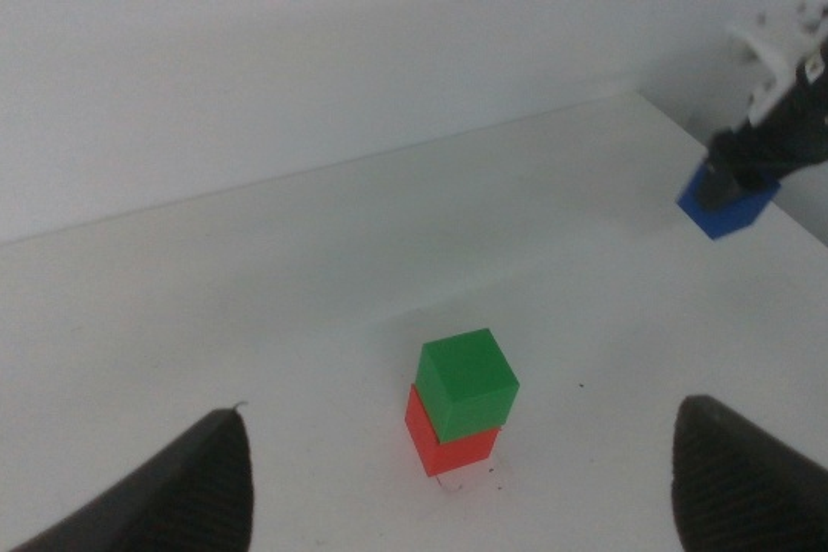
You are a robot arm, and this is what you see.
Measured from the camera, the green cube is 0.451m away.
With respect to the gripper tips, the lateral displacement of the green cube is 0.015m to the right.
